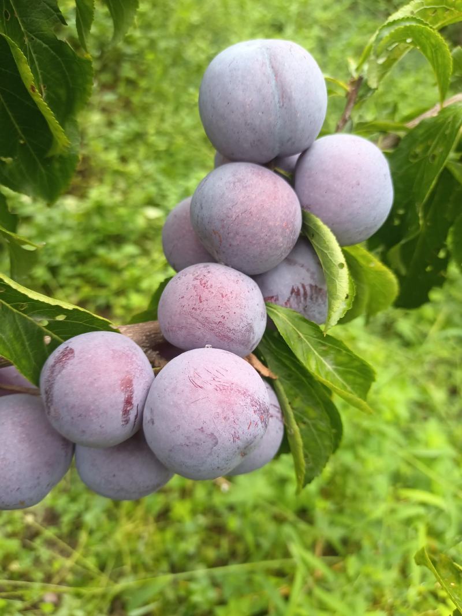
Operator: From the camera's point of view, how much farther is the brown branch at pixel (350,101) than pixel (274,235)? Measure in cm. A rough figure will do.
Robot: Approximately 5 cm.
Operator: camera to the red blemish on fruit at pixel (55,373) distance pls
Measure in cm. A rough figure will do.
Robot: 25 cm or so.
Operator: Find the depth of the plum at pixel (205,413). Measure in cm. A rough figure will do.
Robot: 25 cm, roughly.
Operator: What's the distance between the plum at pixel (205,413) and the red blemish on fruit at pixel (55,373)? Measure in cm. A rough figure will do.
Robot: That's roughly 6 cm.
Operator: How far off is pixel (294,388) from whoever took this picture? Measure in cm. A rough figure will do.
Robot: That's 30 cm.
